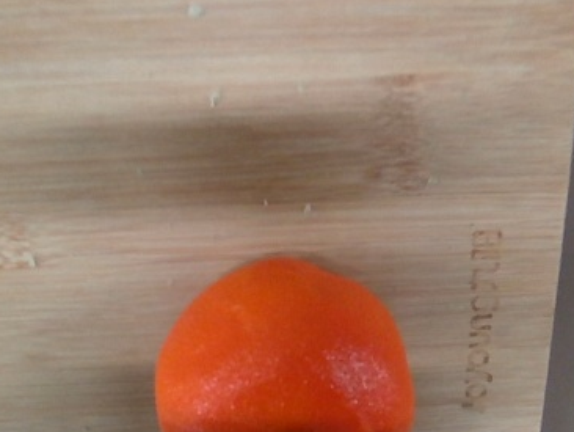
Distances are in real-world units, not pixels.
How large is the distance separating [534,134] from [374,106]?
0.168 ft

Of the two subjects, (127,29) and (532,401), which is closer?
(127,29)

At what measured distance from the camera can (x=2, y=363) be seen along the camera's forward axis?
205mm

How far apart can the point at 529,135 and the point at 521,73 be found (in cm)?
1.9

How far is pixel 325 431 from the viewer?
15.1cm

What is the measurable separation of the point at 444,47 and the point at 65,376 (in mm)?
163

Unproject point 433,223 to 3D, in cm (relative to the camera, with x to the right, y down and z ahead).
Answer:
(4.7, 0.3, 19.5)

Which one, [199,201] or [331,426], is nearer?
[331,426]

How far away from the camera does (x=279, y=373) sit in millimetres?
149

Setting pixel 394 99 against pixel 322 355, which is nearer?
pixel 322 355

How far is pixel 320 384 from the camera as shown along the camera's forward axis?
149 millimetres

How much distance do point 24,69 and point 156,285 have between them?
0.076 metres

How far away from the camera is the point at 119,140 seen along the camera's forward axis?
186 millimetres

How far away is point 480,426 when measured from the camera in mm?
217

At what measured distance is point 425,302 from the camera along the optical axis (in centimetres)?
20.2

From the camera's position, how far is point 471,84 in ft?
0.601

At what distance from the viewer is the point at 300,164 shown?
0.620ft

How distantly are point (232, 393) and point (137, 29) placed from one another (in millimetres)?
106

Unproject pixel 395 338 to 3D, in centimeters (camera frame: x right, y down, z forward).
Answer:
(3.1, 3.5, 17.1)

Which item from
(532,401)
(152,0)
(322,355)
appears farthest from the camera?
(532,401)

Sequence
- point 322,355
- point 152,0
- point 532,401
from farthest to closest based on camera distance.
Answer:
point 532,401, point 152,0, point 322,355

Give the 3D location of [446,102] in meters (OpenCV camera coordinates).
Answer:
(0.048, -0.034, 0.185)

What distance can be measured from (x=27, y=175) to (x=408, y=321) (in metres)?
0.131
